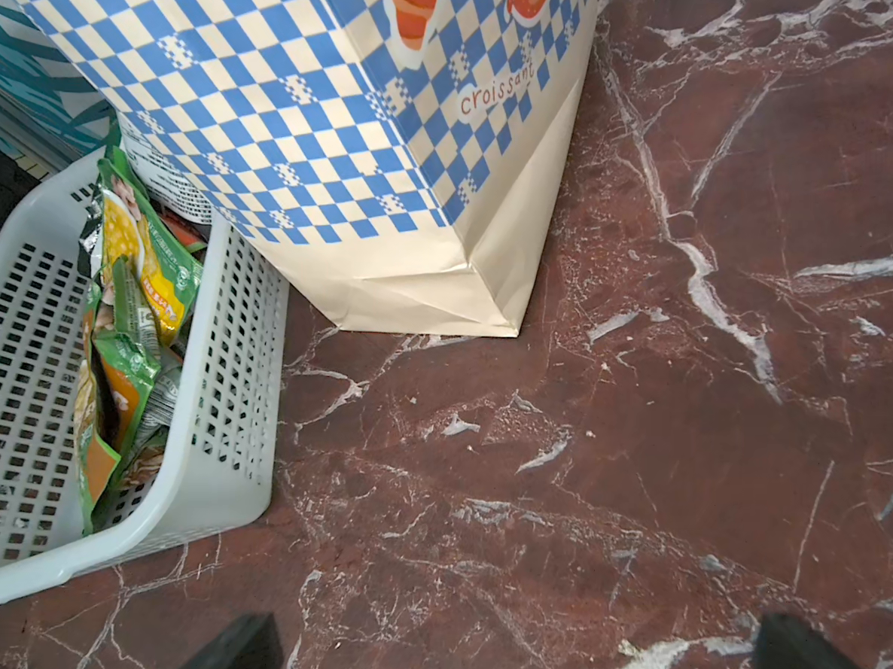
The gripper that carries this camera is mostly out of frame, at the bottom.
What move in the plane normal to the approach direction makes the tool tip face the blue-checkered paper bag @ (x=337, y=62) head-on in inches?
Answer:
left 2.7 and up 3.7
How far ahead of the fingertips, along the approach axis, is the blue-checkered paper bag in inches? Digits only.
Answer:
6.1
